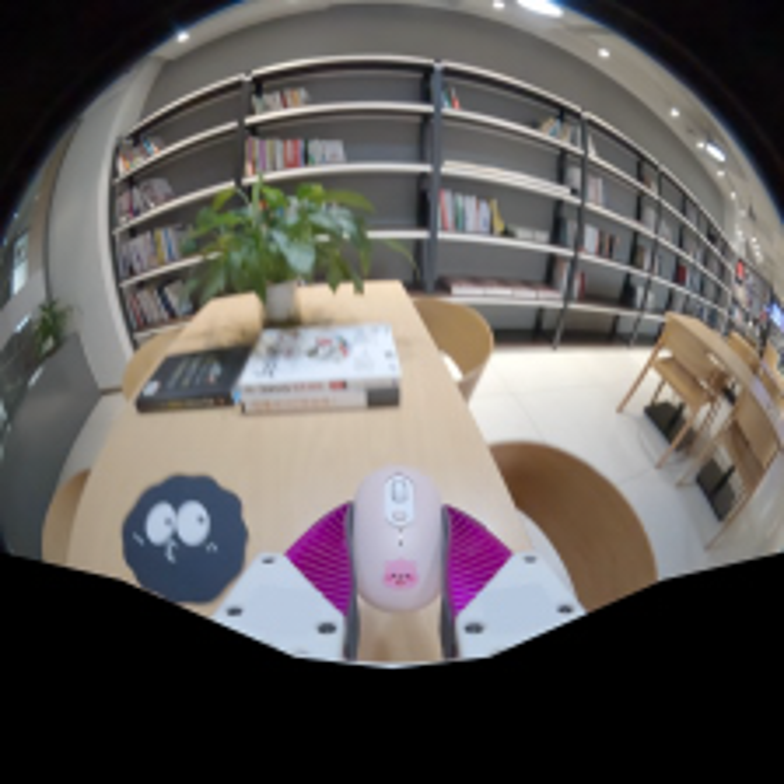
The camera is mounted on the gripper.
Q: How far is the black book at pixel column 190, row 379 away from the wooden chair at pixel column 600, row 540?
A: 30.7 in
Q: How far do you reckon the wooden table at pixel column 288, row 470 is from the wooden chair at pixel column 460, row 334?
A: 26.7 in
